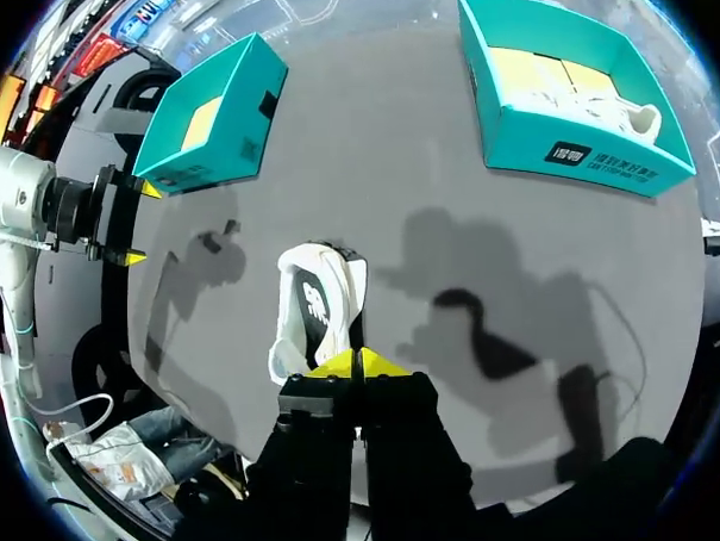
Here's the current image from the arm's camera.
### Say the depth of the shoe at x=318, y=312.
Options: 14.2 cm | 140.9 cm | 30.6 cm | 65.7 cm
30.6 cm

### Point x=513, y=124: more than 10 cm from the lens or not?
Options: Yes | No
Yes

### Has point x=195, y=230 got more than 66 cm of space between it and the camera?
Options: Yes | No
No

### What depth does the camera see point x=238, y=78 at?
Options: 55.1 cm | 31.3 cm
31.3 cm

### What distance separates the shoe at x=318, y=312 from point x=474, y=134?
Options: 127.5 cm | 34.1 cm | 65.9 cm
34.1 cm

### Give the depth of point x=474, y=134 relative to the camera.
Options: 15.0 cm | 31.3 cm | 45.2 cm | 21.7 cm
31.3 cm

